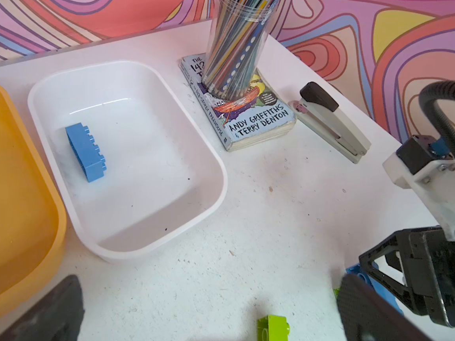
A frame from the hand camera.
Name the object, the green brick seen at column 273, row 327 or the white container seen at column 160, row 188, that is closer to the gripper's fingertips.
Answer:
green brick
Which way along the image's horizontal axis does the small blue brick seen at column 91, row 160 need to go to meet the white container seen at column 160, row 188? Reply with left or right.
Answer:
right
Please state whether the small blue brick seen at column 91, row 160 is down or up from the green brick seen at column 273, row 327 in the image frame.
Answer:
up
